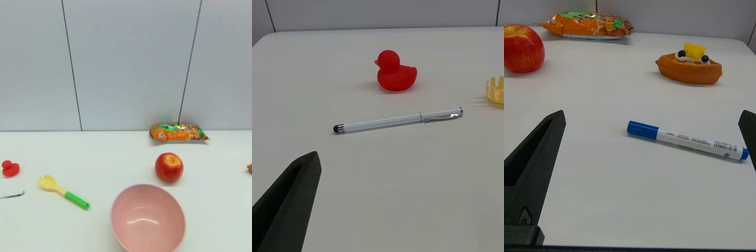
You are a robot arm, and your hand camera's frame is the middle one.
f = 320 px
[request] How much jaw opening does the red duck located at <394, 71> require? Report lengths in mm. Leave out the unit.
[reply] 36
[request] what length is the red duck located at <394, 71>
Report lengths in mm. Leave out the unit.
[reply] 52
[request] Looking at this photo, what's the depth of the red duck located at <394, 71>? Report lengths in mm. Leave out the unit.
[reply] 391
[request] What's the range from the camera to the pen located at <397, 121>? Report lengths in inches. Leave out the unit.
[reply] 13.5
